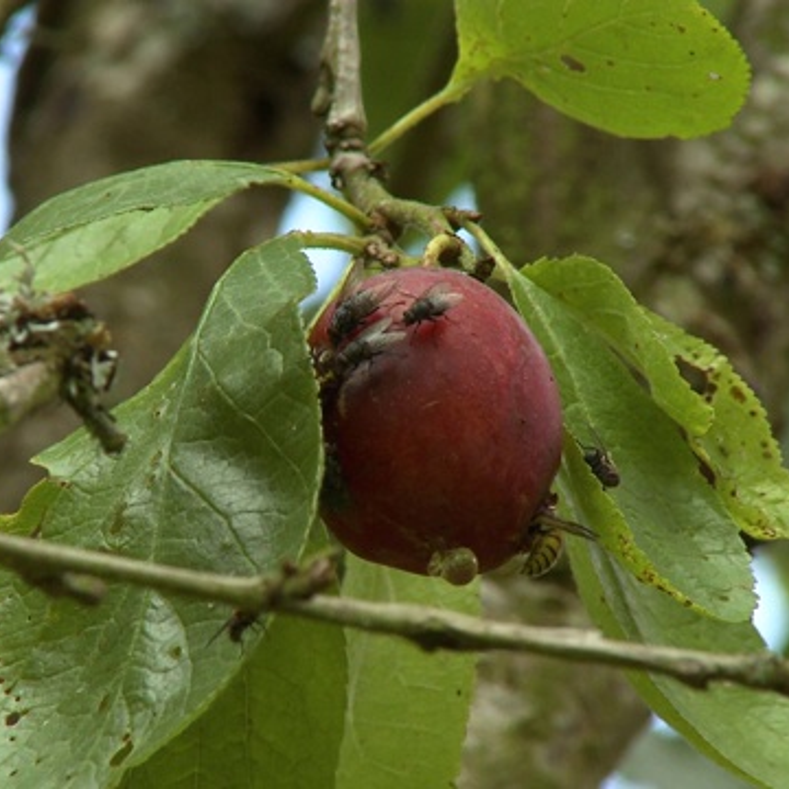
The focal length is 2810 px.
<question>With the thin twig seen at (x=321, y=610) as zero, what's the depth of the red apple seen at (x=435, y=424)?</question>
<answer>0.06m</answer>
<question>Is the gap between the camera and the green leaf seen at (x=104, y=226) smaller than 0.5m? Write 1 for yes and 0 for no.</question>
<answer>1</answer>
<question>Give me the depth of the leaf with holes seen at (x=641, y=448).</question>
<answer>0.40m</answer>
